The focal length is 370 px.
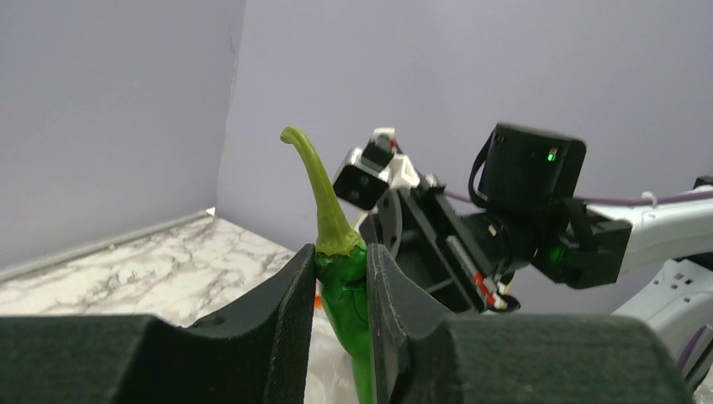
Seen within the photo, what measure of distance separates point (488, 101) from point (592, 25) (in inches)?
7.61

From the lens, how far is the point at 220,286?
655 mm

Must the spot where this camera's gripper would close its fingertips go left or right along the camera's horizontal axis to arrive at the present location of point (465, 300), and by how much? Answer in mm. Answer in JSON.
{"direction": "right", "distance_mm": 70}

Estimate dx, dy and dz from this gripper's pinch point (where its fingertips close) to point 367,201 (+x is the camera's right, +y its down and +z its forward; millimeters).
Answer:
(14, -23, 159)

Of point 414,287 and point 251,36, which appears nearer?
point 414,287

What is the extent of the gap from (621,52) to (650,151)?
0.170 meters

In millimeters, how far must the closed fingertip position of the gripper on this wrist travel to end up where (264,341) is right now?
87

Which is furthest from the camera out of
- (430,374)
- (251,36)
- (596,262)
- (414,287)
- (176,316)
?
(251,36)

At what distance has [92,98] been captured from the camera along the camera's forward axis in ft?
1.902

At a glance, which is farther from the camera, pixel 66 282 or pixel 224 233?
pixel 224 233

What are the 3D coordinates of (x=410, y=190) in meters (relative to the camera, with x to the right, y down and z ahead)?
(0.036, -0.011, 0.261)

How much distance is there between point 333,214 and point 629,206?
34.3 cm

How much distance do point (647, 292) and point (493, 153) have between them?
30.6 cm

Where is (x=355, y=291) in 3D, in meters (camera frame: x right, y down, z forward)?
(-0.002, 0.031, 0.133)

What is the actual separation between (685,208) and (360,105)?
564 mm

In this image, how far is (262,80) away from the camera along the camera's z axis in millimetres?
836

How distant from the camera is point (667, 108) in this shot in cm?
58.0

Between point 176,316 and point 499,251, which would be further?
point 176,316

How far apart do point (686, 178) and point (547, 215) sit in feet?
1.604

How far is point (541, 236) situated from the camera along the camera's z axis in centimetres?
30.4

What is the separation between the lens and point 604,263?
306mm

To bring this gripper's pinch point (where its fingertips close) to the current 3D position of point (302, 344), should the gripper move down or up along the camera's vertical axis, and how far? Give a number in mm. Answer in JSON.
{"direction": "down", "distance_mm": 21}

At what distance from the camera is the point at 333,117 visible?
0.792m

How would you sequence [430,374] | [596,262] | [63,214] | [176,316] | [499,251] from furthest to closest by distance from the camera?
[63,214], [176,316], [596,262], [499,251], [430,374]

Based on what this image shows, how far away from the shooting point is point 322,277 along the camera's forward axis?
0.132 m

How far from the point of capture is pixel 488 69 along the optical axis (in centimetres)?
66.2

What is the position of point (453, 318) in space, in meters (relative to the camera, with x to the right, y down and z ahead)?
(0.009, 0.011, 0.035)
